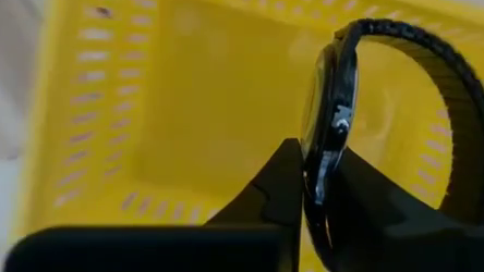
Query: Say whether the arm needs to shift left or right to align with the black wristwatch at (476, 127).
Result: Going by the photo, right.
